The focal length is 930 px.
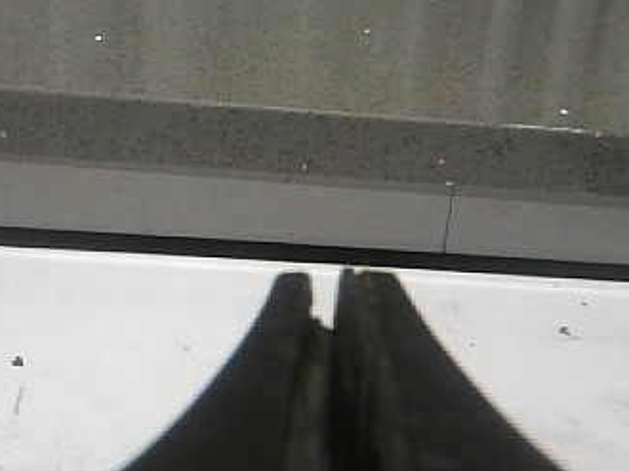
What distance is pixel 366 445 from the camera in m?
0.087

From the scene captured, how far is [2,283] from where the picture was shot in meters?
0.515

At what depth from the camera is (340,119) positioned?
0.521m

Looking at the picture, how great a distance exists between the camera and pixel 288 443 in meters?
0.080

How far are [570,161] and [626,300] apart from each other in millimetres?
90

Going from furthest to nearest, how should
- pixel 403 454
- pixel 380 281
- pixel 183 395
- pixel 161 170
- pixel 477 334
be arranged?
pixel 161 170, pixel 477 334, pixel 183 395, pixel 380 281, pixel 403 454

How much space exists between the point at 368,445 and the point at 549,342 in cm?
43.8

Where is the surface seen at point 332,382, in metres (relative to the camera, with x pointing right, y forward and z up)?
(0.002, 0.107, -0.016)

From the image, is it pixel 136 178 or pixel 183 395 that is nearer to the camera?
pixel 183 395

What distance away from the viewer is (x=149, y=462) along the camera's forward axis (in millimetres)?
75

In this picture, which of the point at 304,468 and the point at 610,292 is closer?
the point at 304,468

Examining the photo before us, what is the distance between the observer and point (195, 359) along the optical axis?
467 mm

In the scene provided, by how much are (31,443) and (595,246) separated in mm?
343

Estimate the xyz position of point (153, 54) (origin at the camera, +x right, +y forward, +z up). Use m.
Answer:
(-0.103, 0.589, 0.115)

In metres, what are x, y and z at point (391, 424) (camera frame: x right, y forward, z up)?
(0.007, 0.083, -0.016)

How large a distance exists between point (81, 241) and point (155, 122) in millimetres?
92

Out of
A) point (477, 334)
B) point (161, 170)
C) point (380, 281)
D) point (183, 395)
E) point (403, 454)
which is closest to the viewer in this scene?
point (403, 454)

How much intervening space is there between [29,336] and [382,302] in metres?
0.395

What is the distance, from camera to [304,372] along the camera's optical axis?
0.318ft

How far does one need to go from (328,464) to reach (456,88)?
51.2 cm

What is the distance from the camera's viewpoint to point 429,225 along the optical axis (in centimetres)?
56.4

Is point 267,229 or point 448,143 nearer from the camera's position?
point 448,143

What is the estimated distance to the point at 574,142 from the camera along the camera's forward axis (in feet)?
1.727
